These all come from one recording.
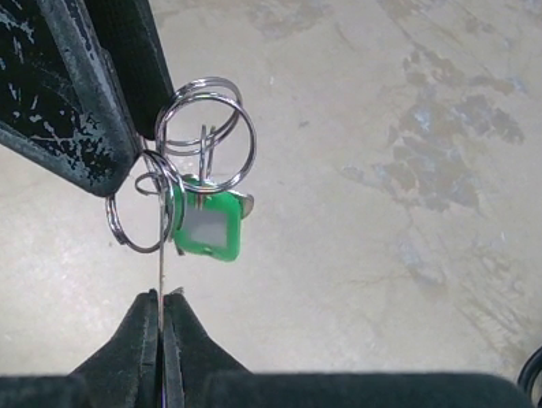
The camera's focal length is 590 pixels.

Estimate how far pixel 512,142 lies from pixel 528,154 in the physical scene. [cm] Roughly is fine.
Around 2 cm.
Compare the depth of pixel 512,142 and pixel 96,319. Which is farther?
The more distant is pixel 512,142.
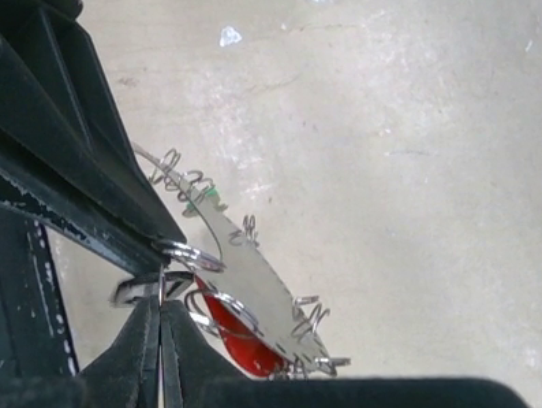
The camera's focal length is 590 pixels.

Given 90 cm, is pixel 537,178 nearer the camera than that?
yes
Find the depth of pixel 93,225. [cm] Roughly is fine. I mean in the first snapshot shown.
That's 47 cm.
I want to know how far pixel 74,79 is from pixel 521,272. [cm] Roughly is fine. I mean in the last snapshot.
35 cm or so.
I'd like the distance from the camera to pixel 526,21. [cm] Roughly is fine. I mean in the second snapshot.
Maybe 46 cm.
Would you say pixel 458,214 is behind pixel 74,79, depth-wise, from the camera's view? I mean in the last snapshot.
yes
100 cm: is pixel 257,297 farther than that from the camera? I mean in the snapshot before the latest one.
no
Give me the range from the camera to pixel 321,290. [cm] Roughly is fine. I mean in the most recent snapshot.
42 cm or so.
